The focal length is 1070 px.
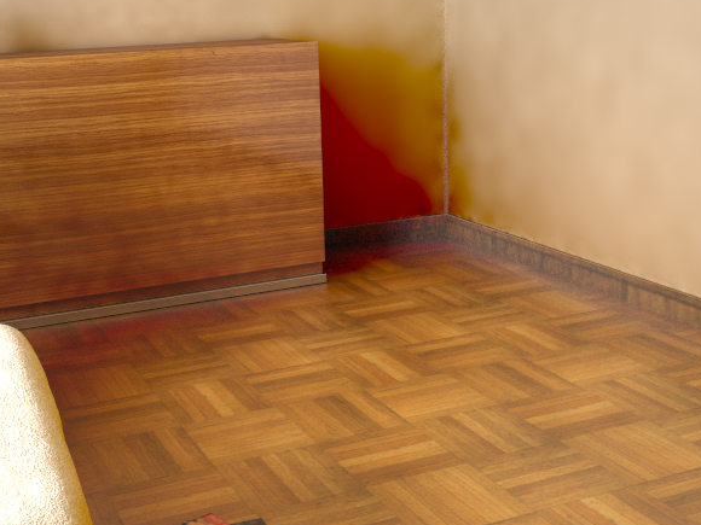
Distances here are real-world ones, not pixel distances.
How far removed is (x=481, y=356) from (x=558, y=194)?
99cm

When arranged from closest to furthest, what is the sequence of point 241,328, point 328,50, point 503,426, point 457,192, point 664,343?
point 503,426, point 664,343, point 241,328, point 328,50, point 457,192

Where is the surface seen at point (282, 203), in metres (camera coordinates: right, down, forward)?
(-0.25, -0.21, 3.84)

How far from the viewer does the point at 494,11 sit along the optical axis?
4137 mm

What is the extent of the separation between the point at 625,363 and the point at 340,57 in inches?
71.8

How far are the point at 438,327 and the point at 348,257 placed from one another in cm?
97

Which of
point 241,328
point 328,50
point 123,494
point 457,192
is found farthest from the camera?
point 457,192

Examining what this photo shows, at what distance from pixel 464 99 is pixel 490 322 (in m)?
1.27

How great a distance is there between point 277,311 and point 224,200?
0.44 meters

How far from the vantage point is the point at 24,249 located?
11.4 feet

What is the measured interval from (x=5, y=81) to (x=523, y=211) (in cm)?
199

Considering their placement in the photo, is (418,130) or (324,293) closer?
(324,293)

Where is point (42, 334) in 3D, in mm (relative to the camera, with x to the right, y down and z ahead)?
(-1005, 237, 3475)

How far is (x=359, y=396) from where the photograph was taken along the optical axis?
291cm

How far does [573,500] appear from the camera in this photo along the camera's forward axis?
2.33m

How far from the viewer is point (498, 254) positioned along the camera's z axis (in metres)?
4.35

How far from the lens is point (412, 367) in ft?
10.2

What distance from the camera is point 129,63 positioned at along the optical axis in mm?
3482

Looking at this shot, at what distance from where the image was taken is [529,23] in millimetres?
3948

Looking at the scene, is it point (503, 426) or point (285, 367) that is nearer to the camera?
point (503, 426)

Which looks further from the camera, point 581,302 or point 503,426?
point 581,302

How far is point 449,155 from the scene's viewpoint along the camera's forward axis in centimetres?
460

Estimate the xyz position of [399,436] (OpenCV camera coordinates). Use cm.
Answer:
(12, 42, 266)
